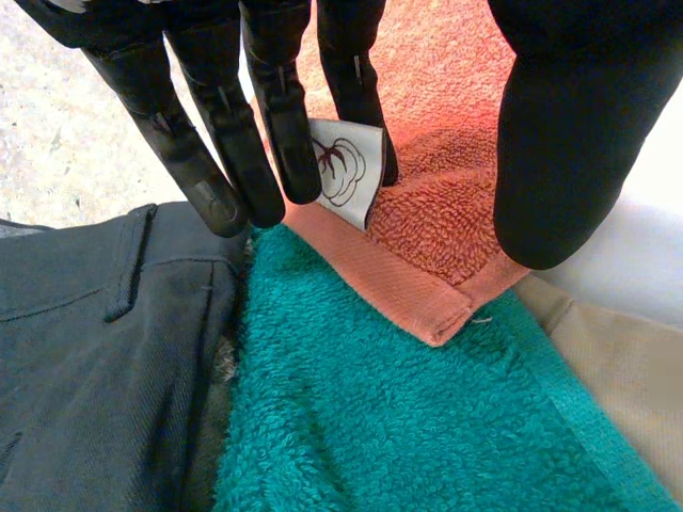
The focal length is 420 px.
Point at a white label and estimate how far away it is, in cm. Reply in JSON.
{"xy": [344, 172], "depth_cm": 14.3}
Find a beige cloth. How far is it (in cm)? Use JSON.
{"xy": [629, 373], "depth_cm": 8.4}
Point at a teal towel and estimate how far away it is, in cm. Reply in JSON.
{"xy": [372, 428], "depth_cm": 10.1}
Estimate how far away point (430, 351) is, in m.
0.109
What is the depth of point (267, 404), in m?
0.111
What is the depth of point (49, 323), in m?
0.154
